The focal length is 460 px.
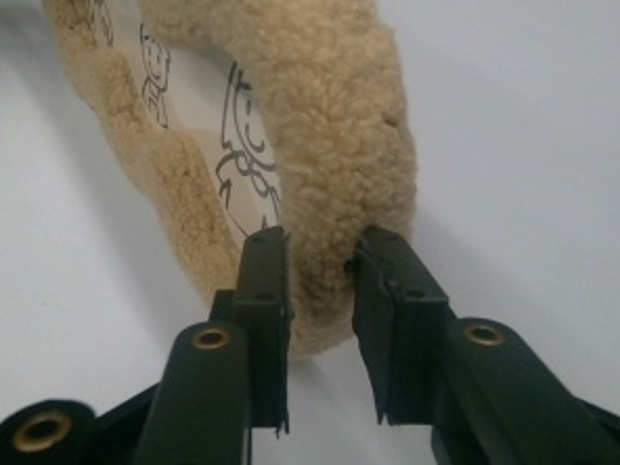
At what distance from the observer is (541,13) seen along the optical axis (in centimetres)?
32.2

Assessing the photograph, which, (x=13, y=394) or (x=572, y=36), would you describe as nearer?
(x=13, y=394)

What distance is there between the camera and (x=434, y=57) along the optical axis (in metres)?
0.29

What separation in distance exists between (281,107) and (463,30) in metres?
0.27

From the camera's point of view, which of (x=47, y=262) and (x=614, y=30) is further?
(x=614, y=30)

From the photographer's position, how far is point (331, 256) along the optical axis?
0.10 meters

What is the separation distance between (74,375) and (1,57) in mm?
246

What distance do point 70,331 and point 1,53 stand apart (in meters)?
0.23

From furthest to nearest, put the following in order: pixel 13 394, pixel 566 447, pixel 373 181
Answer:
pixel 13 394, pixel 373 181, pixel 566 447

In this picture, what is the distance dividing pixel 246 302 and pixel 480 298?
148 millimetres

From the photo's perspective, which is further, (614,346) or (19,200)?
(19,200)

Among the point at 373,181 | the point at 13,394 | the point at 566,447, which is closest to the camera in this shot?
the point at 566,447

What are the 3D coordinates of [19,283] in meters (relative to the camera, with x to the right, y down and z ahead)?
(-0.132, 0.023, 0.197)

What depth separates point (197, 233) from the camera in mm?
175

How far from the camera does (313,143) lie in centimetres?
9.1

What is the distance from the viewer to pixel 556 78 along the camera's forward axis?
281 millimetres

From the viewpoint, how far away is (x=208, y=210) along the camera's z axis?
0.569ft

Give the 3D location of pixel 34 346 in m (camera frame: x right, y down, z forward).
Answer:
(-0.114, 0.047, 0.181)

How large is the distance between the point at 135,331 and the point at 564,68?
0.942 feet

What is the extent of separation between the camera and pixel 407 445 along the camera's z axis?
0.533 feet

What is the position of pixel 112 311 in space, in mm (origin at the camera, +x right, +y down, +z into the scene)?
(-85, 34, 191)

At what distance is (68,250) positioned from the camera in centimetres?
20.8

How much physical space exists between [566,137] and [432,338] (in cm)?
22.2
